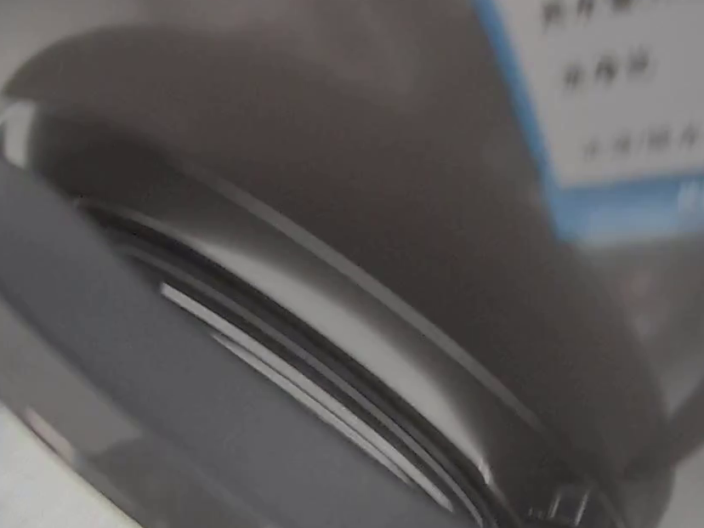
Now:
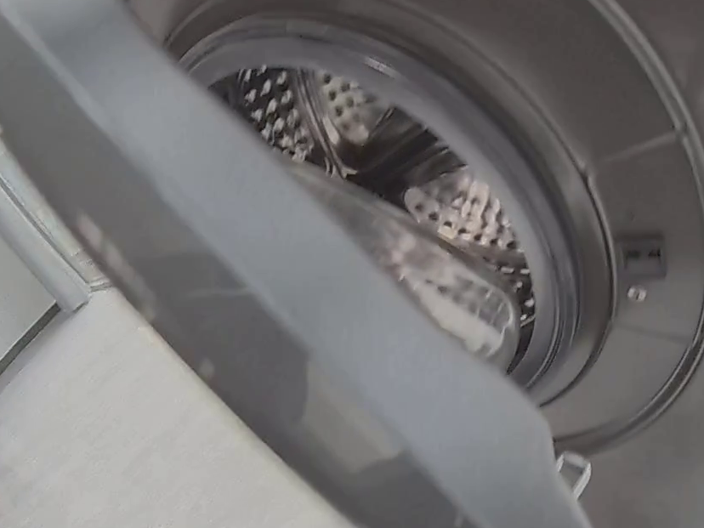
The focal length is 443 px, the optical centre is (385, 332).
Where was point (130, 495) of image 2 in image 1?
out of view
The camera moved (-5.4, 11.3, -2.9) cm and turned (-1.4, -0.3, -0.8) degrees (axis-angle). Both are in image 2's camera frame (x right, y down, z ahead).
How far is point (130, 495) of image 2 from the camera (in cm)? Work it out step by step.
Same point in image 1: out of view, so can't triangulate
Estimated depth ≈ 101.2 cm
